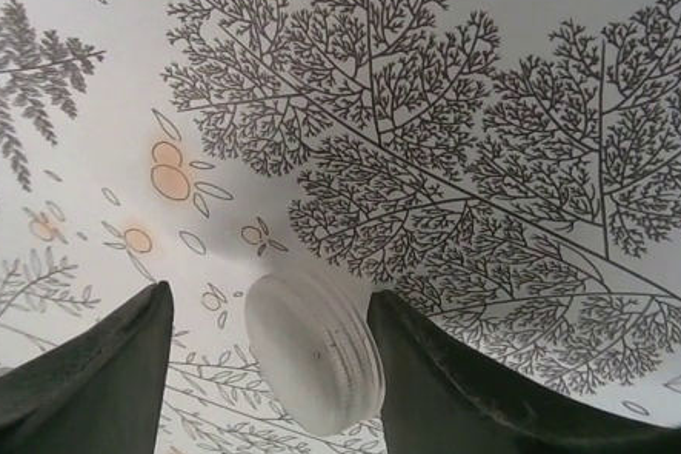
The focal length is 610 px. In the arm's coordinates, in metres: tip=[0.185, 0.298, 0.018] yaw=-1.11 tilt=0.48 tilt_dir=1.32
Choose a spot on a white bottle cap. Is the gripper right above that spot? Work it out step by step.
White bottle cap: at (312, 347)
Where the gripper would land: (278, 284)
Offset right in the image ≈ 0.012 m
Offset up in the image ≈ -0.009 m
Image right, in the arm's axes = (cos(yaw), sin(yaw)) = (cos(-1.11), sin(-1.11)) = (0.445, -0.896)
Image up, in the arm's axes = (-sin(yaw), cos(yaw)) = (0.896, 0.445)
Move = offset right × image right + offset up × image up = 0.012 × (0.445, -0.896) + (-0.009) × (0.896, 0.445) = (-0.003, -0.015) m
Target = tip + move = (0.185, 0.298) + (-0.003, -0.015) = (0.182, 0.283) m
Length of the move = √((-0.003)² + (-0.015)²) = 0.015 m
Lined up (within 0.02 m)? 0.015 < 0.02, so yes
